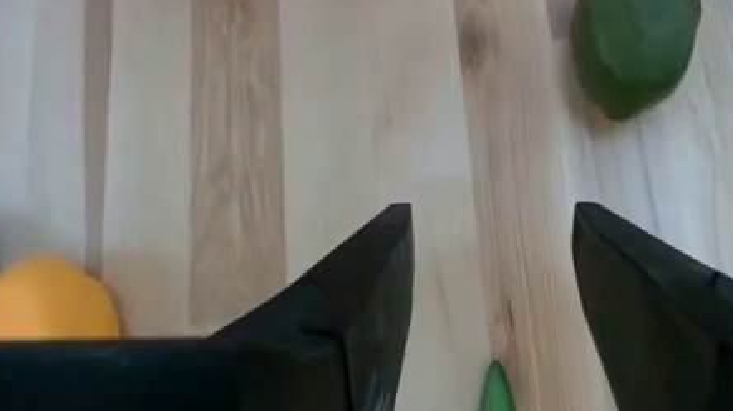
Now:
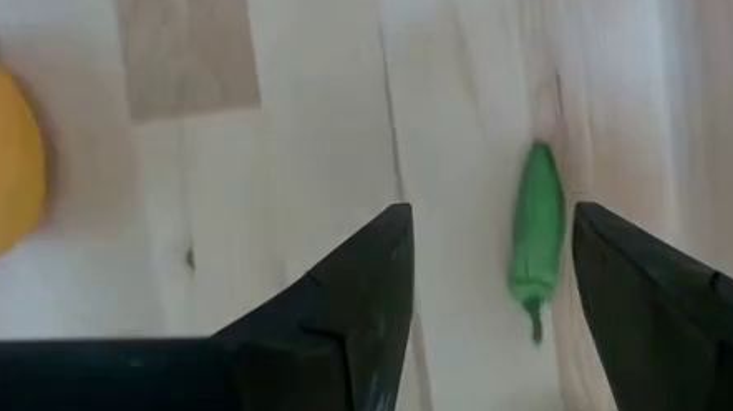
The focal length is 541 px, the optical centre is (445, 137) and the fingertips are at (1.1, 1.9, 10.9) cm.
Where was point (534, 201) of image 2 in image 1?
out of view
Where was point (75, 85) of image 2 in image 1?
[151, 297]
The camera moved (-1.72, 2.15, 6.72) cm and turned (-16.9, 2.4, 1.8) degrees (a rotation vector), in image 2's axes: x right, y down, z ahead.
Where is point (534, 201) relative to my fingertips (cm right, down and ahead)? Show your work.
In image 1: out of view, so can't triangulate
Depth by eye: about 16.9 cm
Right of the camera = (x - centre x) * depth / focal length = (534 - 445) * 16.9 / 541 = 2.8 cm
Down from the camera = (y - centre y) * depth / focal length = (201 - 137) * 16.9 / 541 = 2.0 cm
Offset = (right, down, depth) - fingertips = (2.8, 2.0, 16.9) - (1.1, 1.9, 10.9) = (1.7, 0.1, 6.0) cm
If I closed now, would that point be between the fingertips? no
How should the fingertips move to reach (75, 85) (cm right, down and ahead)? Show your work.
In image 1: (151, 297)
Lens distortion: small
With the camera's turn undone = (151, 297) rotated by (16.9, -2.4, -1.8) degrees = (137, 144)
Disparity in x = 137 - 75 = 62 px
Pixels from centre = 137 - 445 = -308 px
Depth = (focal length * move right - pixels from centre * move ahead) / disparity = (541 * (-1.72) - (-308) * 6.72) / 62 = (-930.52 - (-2069.76)) / 62 = 1139.24 / 62 = 18.4 cm
Right of the camera: about -12.8 cm
Down from the camera: about -1.8 cm
Offset = (right, down, depth) - fingertips = (-12.8, -1.8, 18.4) - (1.1, 1.9, 10.9) = (-13.9, -3.7, 7.5) cm
If I closed now, would that point be between the fingertips? no
